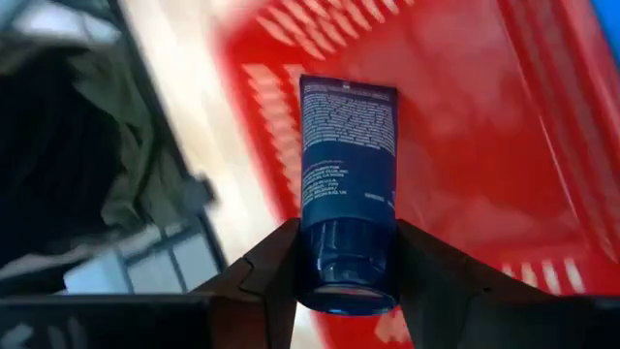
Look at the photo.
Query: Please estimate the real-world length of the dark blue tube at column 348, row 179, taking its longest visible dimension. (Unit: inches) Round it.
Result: 3
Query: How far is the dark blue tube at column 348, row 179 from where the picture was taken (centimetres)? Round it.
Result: 9
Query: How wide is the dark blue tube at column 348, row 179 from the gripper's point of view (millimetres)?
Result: 28
